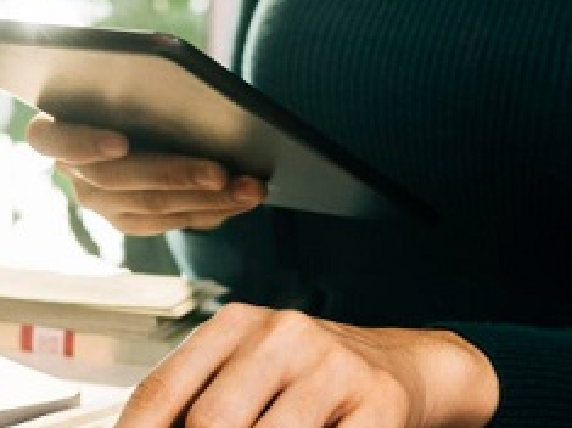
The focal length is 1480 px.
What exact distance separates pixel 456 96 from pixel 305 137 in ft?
1.49

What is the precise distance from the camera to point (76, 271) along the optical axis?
3.64ft

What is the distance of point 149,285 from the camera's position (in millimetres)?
1035

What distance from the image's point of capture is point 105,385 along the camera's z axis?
89 cm

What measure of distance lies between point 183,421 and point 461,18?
661 mm

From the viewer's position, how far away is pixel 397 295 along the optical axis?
1.21 m

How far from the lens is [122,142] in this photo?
0.92 metres

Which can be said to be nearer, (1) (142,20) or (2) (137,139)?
(2) (137,139)

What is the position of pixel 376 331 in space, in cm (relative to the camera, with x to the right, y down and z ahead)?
(4, 5, 69)

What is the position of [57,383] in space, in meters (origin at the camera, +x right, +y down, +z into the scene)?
(-0.13, 0.09, 0.80)

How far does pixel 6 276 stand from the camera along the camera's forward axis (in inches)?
41.6

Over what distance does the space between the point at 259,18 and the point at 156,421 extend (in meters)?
0.76

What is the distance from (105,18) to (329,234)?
2.29 meters

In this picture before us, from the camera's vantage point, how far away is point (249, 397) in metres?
0.57

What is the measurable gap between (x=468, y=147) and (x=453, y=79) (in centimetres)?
5

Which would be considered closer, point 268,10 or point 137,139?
point 137,139

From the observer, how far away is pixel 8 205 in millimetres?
3549

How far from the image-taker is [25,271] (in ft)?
3.53

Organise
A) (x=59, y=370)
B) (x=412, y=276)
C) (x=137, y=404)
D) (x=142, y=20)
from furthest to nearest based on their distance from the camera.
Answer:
(x=142, y=20) > (x=412, y=276) > (x=59, y=370) > (x=137, y=404)

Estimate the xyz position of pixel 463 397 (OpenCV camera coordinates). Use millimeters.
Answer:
(82, 86, 700)

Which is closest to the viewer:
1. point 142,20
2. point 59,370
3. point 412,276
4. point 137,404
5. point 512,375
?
point 137,404

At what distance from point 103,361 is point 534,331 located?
0.29m
